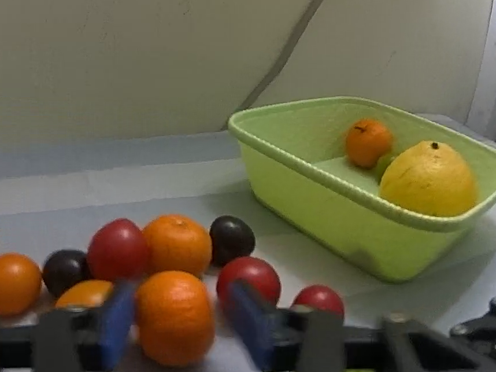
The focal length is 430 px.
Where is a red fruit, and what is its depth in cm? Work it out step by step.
Position in the image: (118, 250)
Edges: (86, 254), (147, 245)
Size in pixels = √((147 - 86)² + (254 - 245)²) = 62 px
Physical size ≈ 2.7 cm
Depth = focal length × physical size / size in pixels = 430 × 2.7 / 62 = 18.7 cm
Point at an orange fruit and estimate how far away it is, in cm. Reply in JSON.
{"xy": [176, 328], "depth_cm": 14.1}
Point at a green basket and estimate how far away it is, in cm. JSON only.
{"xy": [301, 174], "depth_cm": 22.5}
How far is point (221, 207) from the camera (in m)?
0.28
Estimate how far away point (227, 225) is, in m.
0.22
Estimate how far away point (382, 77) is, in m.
0.48
